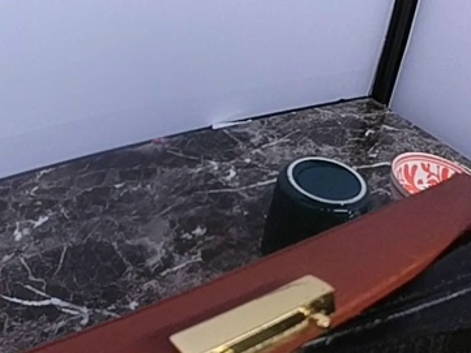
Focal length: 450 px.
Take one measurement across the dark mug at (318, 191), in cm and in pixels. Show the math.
Real span ≈ 8.8 cm
Endpoints: (267, 213), (360, 174)
Span in the image = sqrt((360 - 267)^2 + (213 - 174)^2) = 101 px
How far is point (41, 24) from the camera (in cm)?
41.4
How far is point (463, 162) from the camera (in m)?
0.62
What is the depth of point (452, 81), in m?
0.70
